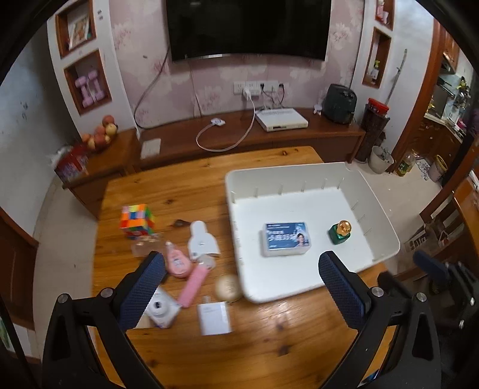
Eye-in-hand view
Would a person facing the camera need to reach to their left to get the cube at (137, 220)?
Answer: no
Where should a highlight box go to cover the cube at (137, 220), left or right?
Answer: left
